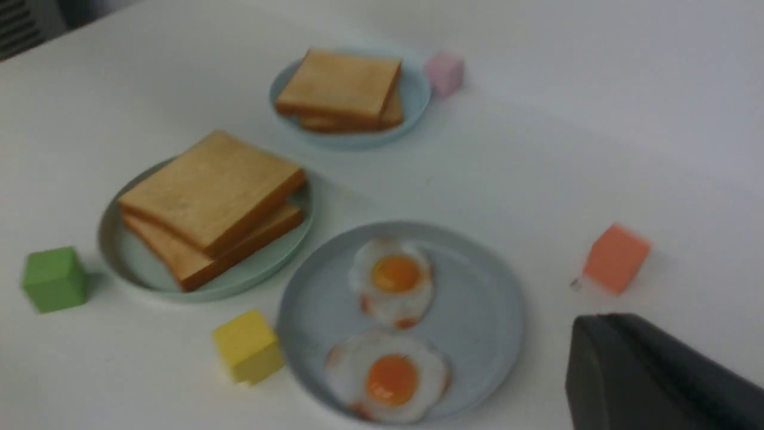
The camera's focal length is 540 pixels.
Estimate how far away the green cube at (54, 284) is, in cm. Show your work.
Actual size ≈ 4.7 cm
Edges: (48, 250), (60, 309)
Apparent size = √((60 − 48)² + (309 − 250)²) = 60 px
Distance from the camera = focal length × actual size ÷ apparent size = 540 × 4.7 ÷ 60 = 42.3 cm
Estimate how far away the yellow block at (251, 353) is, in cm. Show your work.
Actual size ≈ 4.7 cm
Edges: (232, 320), (265, 377)
Apparent size = √((265 − 232)² + (377 − 320)²) = 66 px
Distance from the camera = focal length × actual size ÷ apparent size = 540 × 4.7 ÷ 66 = 38.5 cm
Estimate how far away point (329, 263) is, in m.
0.461
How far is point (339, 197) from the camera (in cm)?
53.0
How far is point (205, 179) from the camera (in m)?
0.482
